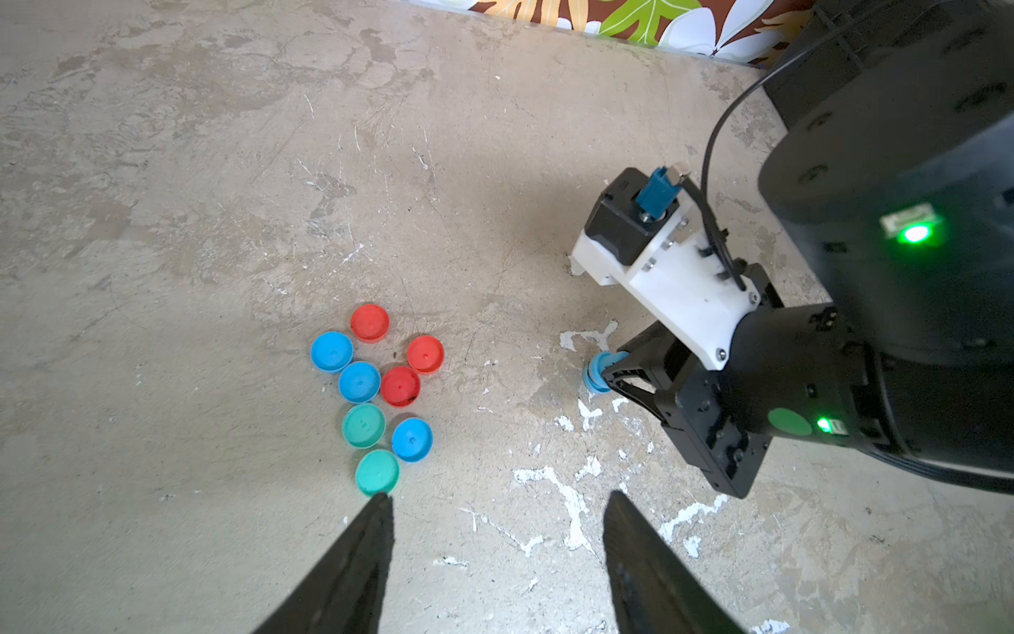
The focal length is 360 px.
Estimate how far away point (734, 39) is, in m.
0.58
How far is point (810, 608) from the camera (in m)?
0.27
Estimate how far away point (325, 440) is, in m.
0.23
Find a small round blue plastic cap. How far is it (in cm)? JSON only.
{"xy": [413, 434], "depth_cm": 23.5}
